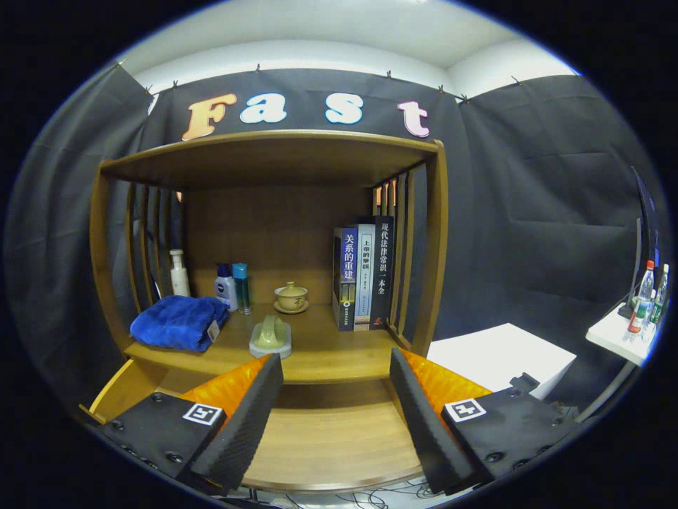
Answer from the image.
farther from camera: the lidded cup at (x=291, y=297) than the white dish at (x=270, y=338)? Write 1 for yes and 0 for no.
1
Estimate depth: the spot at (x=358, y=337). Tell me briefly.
Close to 18.1 inches.
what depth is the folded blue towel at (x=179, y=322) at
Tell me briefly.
Its depth is about 13.8 inches.
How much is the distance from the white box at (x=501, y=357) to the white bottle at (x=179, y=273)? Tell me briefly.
roughly 37.4 inches
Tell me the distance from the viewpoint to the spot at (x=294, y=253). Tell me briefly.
The spot at (x=294, y=253) sits about 25.8 inches away.
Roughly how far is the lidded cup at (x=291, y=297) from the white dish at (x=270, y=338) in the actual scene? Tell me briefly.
I'd say 7.8 inches.
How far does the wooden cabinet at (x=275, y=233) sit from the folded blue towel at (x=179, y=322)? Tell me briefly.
15.0 inches
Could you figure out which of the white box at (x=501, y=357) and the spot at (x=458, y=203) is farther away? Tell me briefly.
The spot at (x=458, y=203), by depth.
